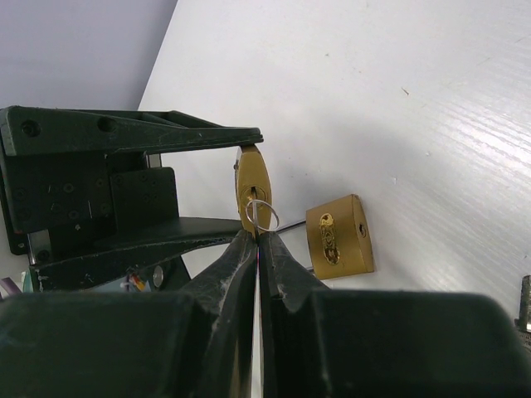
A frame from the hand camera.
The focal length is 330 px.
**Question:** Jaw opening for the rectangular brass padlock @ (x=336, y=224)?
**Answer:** Approx. 4.7 cm

